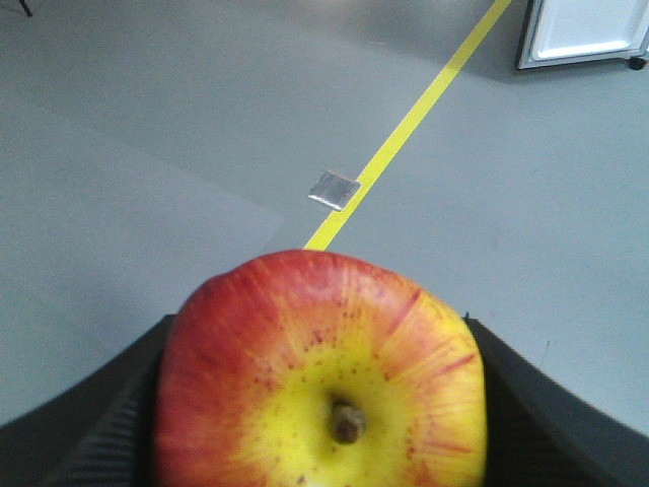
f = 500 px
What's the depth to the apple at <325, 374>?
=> 0.095 m
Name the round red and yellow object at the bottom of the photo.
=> An apple
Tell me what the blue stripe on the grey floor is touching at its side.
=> The stripe is yellow, not blue; a small silvery square touches it.
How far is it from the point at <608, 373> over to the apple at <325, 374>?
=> 1.169 m
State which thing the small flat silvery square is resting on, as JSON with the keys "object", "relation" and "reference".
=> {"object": "small flat silvery square", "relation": "on", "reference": "floor"}
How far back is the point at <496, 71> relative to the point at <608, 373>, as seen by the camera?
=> 0.635 m
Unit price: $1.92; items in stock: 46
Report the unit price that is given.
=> The unit price is $1.92.
